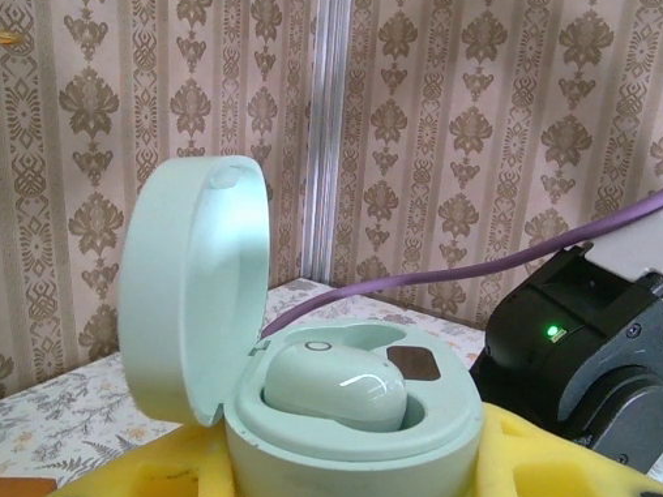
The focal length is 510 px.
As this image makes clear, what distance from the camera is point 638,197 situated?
67.0 centimetres

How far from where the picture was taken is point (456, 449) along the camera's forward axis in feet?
0.209

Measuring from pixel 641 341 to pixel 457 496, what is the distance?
15.7cm

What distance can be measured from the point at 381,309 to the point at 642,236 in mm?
620

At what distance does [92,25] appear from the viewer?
21.36 inches

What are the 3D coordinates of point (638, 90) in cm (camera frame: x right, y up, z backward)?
(40.3, 20.7, -64.8)

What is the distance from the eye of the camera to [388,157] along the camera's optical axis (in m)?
0.865

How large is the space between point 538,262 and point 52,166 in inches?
25.70

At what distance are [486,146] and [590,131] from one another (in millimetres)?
147

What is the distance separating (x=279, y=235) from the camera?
890 mm

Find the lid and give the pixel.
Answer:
[195,292]

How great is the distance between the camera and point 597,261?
224 millimetres

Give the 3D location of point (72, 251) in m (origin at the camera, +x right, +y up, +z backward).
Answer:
(-0.289, -0.003, -0.575)

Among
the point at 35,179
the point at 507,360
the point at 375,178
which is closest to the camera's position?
the point at 507,360

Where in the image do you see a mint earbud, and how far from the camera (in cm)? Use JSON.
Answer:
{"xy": [332, 388], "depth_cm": 7.0}

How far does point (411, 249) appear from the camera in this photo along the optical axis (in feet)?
2.864

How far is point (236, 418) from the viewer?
0.070m

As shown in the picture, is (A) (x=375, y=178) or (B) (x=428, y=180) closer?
(B) (x=428, y=180)

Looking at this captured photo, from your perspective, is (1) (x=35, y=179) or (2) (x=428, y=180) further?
(2) (x=428, y=180)
